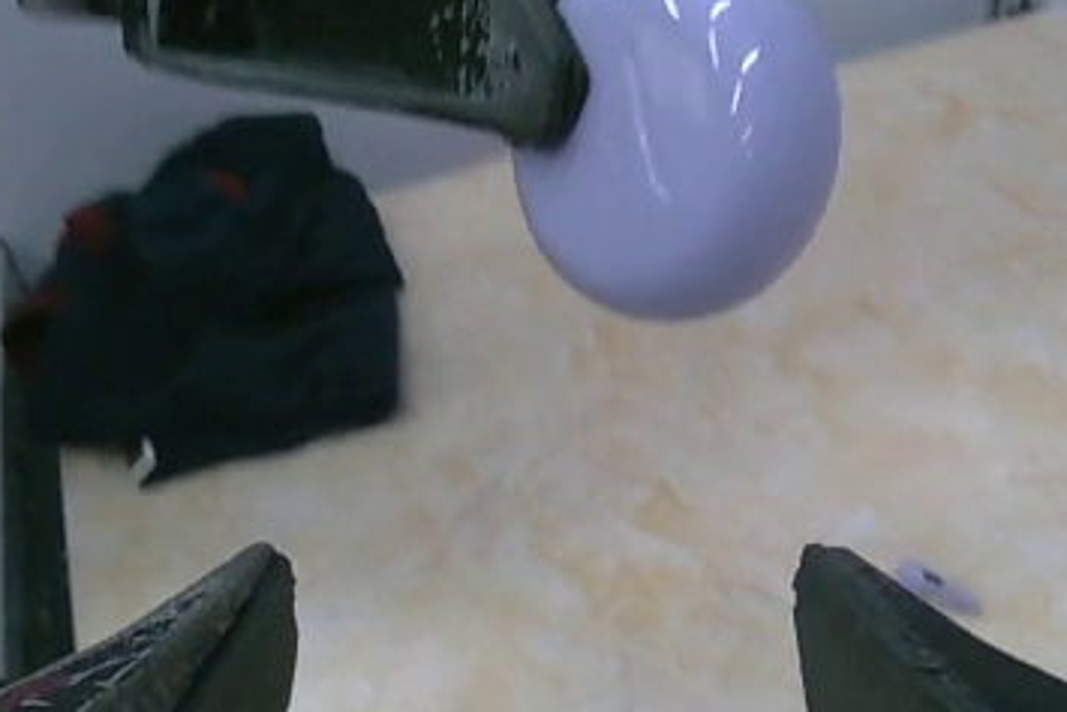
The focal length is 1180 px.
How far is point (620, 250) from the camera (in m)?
0.153
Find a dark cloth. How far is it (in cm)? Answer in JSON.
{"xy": [208, 322], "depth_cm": 55.6}
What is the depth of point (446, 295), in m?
0.631
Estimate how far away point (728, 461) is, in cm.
51.5
